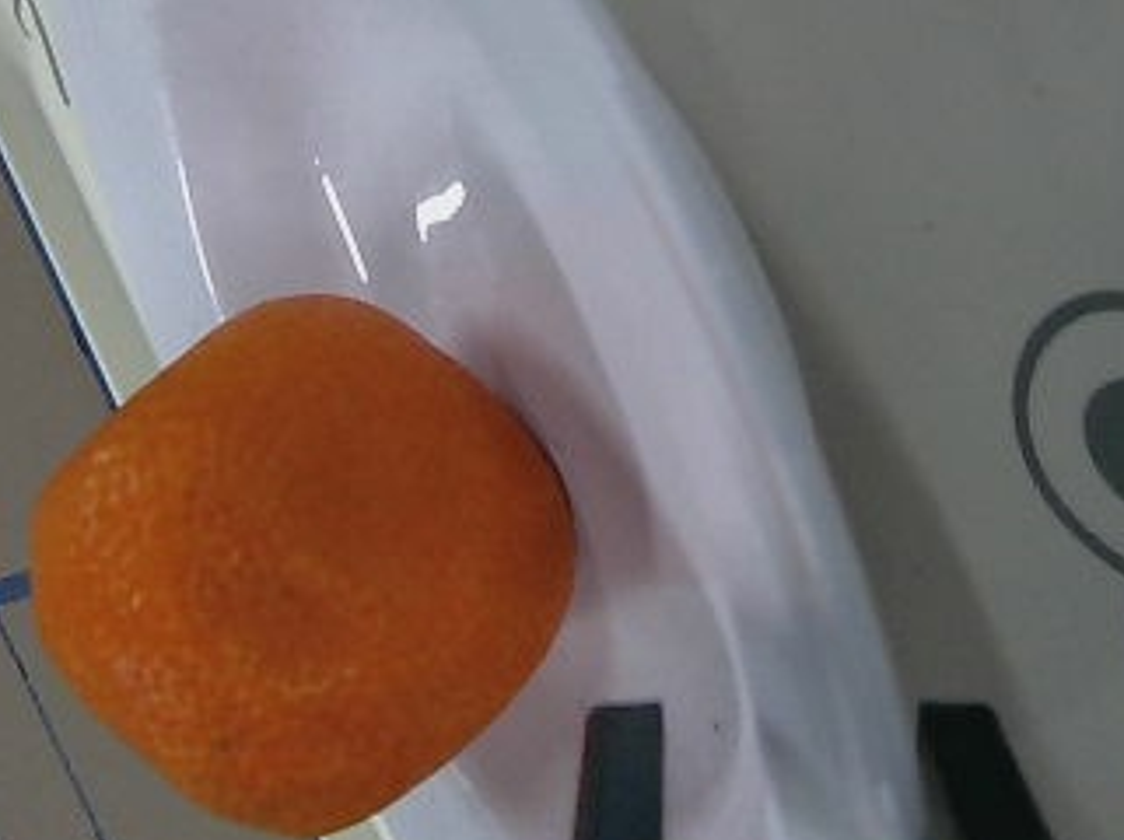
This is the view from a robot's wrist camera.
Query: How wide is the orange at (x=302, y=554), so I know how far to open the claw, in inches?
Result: Something like 2.4 in.
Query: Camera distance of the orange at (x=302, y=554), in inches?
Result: Maybe 7.7 in.
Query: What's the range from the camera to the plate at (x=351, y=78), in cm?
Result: That's 22.7 cm.
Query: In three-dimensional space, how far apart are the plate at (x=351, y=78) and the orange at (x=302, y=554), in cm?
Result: Around 6.7 cm, point to point.
